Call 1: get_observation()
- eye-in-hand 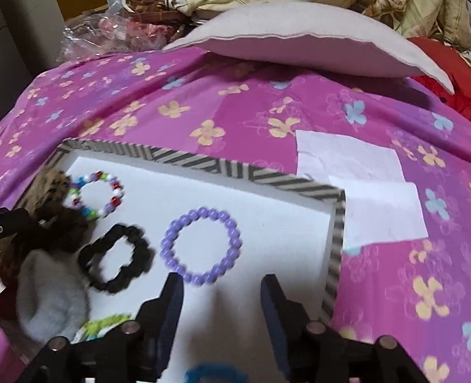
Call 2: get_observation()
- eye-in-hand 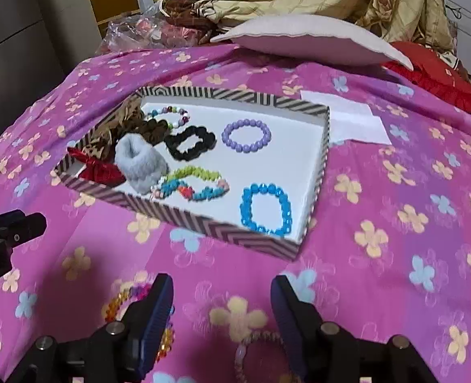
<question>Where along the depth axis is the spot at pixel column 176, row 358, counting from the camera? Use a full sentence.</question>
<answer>The estimated depth of the spot at pixel column 176, row 358 from the camera is 0.163 meters.</answer>
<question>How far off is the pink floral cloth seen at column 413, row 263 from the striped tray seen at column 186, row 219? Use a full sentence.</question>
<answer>The distance separating the striped tray seen at column 186, row 219 and the pink floral cloth seen at column 413, row 263 is roughly 0.236 meters.</answer>
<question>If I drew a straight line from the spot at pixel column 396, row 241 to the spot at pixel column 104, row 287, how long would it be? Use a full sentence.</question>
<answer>The real-world distance between the spot at pixel column 396, row 241 and the spot at pixel column 104, row 287 is approximately 0.305 meters.</answer>
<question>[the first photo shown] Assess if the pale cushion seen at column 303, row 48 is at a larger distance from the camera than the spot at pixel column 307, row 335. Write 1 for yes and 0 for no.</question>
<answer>1</answer>
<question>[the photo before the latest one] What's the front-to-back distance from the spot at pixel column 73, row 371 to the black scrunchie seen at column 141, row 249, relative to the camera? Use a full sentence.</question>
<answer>The difference in camera distance, the black scrunchie seen at column 141, row 249 minus the spot at pixel column 73, row 371, is 0.142 meters.</answer>
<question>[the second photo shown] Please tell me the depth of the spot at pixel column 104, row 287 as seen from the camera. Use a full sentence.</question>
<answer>The estimated depth of the spot at pixel column 104, row 287 from the camera is 0.205 meters.</answer>
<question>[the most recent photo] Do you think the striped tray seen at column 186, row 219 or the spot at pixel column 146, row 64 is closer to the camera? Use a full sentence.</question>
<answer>Looking at the striped tray seen at column 186, row 219 and the spot at pixel column 146, row 64, what sits nearer the lens is the striped tray seen at column 186, row 219.</answer>
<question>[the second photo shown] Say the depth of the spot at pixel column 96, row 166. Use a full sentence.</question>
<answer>The depth of the spot at pixel column 96, row 166 is 0.290 meters.</answer>
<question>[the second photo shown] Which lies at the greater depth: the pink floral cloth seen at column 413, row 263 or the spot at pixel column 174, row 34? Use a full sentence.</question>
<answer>Of the pink floral cloth seen at column 413, row 263 and the spot at pixel column 174, row 34, the more distant from the viewpoint is the spot at pixel column 174, row 34.</answer>
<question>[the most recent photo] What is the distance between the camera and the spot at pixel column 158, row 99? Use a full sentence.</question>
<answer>The depth of the spot at pixel column 158, row 99 is 0.419 meters.</answer>
